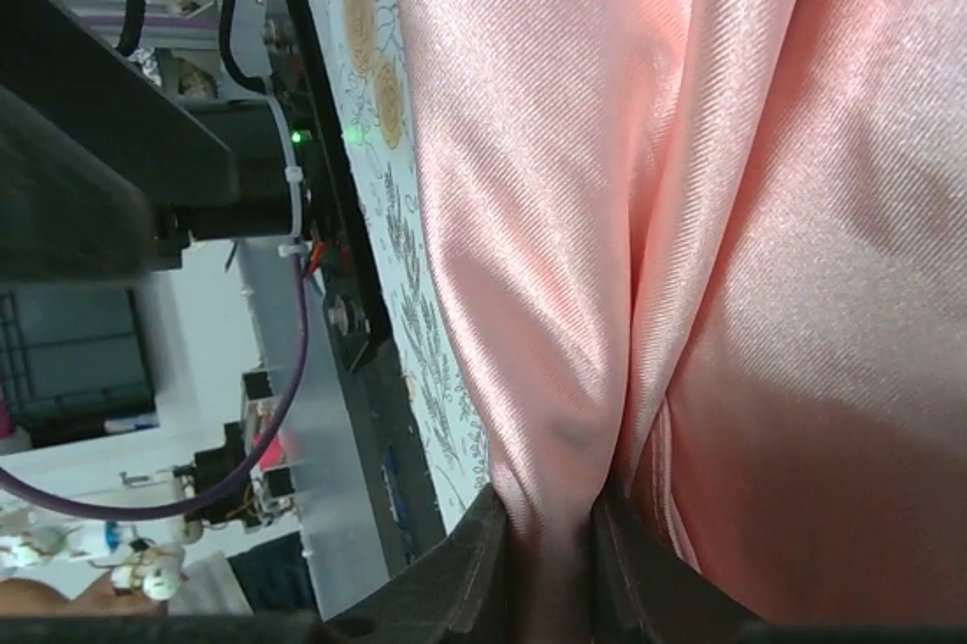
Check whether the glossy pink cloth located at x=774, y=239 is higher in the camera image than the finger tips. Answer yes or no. yes
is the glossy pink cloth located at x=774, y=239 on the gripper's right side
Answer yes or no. yes
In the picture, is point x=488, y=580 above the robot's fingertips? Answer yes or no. no
